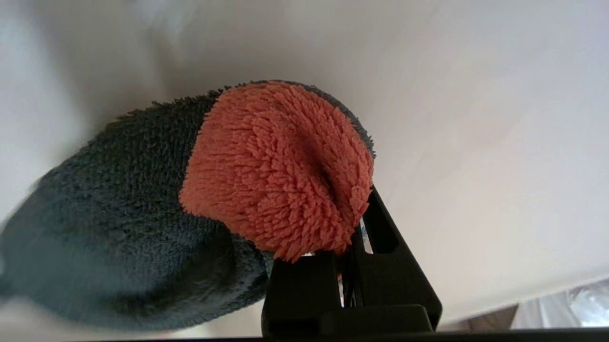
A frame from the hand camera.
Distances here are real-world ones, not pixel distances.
the spot at column 360, row 102 → the spot at column 347, row 90 length: 1.1 centimetres
range to the spot at column 380, row 138: 18.2 centimetres
measured distance the spot at column 380, row 138 to the spot at column 234, row 80: 8.9 centimetres
distance from camera to the spot at column 360, row 102: 17.0 centimetres
the spot at column 347, row 90 range from camera: 16.5 centimetres
the spot at column 234, row 80 distance from viewpoint: 15.4 centimetres
